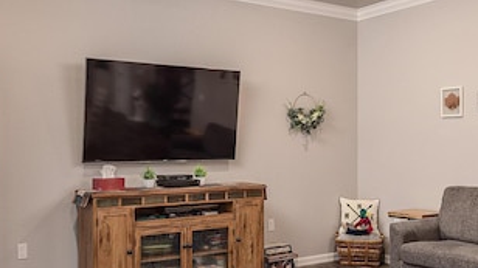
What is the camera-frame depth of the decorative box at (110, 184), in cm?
448.8
